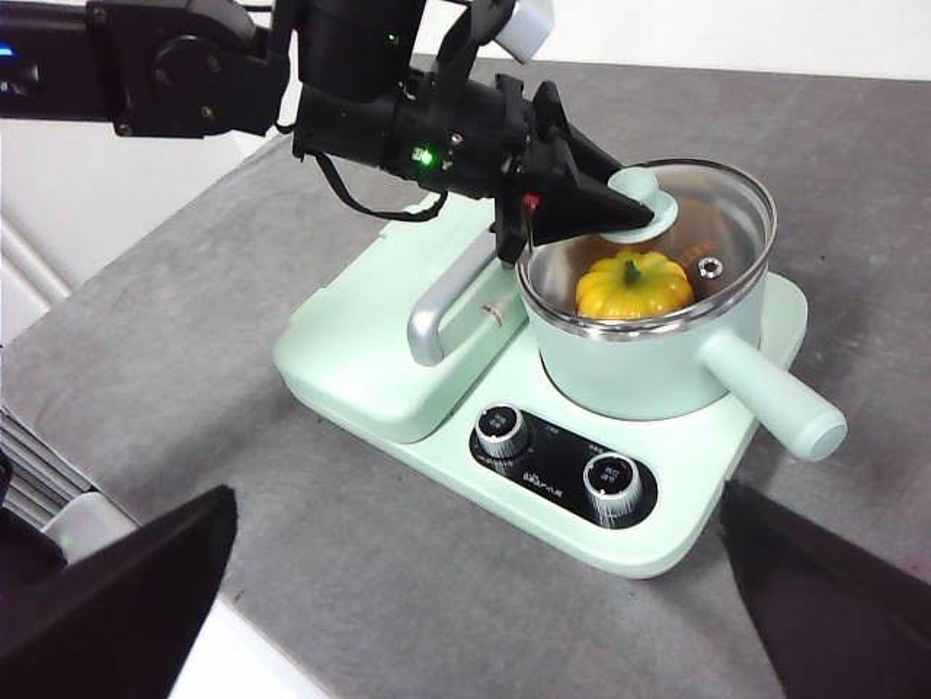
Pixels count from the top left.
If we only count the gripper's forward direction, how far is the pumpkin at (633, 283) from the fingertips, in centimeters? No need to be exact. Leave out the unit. 33
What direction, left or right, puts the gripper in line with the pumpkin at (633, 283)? right
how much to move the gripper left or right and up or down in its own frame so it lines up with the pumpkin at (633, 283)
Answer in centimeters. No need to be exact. 11 to the right, then 5 down
